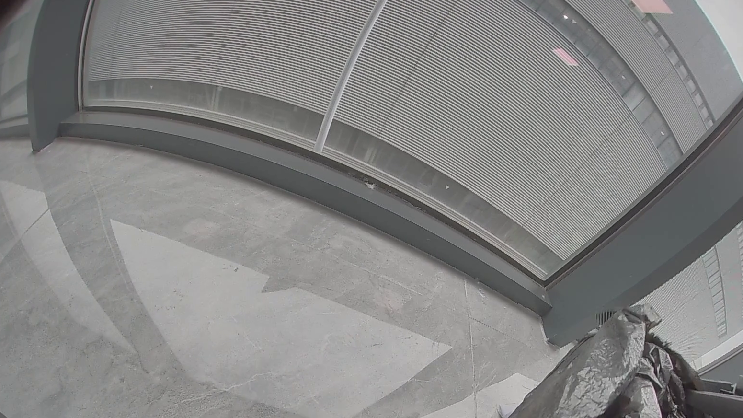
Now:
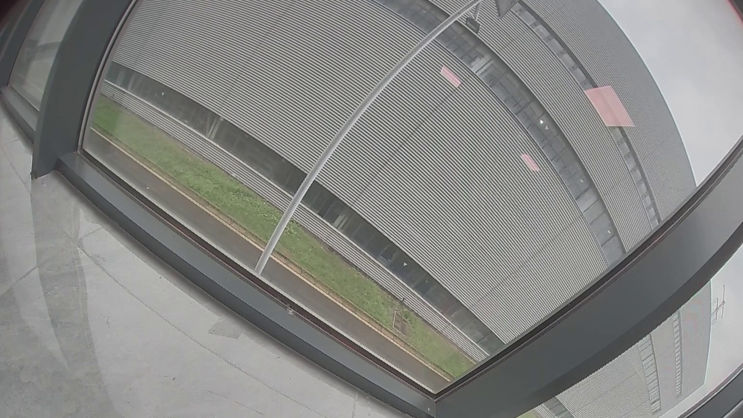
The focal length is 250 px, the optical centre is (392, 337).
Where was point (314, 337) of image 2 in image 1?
[405, 211]
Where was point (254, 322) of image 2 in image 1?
[327, 203]
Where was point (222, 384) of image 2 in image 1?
[304, 269]
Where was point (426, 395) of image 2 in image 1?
[535, 282]
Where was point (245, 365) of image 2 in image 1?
[328, 247]
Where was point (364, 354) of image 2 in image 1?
[464, 232]
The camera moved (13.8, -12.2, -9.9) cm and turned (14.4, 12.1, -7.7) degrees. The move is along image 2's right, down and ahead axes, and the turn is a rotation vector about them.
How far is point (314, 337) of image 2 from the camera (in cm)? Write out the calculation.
In image 1: (405, 211)
Lens distortion: too large to triangulate
Estimated depth ≈ 58.7 cm
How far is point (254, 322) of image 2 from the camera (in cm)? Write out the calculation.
In image 1: (327, 203)
Lens distortion: too large to triangulate
Estimated depth ≈ 53.1 cm
